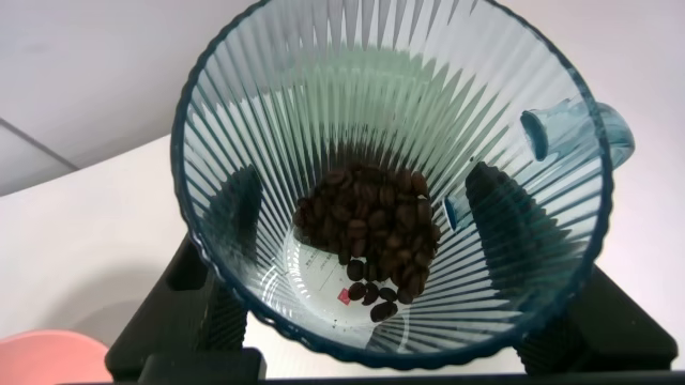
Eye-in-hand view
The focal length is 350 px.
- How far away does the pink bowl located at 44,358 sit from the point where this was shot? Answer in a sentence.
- The camera is separated from the pink bowl located at 44,358 by 0.218 metres.
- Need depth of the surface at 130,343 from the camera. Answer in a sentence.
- The distance between the lens and the surface at 130,343 is 0.065 metres.
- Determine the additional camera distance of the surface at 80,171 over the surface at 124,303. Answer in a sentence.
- The distance from the camera to the surface at 80,171 minus the distance to the surface at 124,303 comes out to 0.058 metres.
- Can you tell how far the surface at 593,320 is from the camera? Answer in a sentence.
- Along the camera's viewing axis, the surface at 593,320 is 0.069 metres out.
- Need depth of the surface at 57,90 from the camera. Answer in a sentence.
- The surface at 57,90 sits 0.292 metres from the camera.
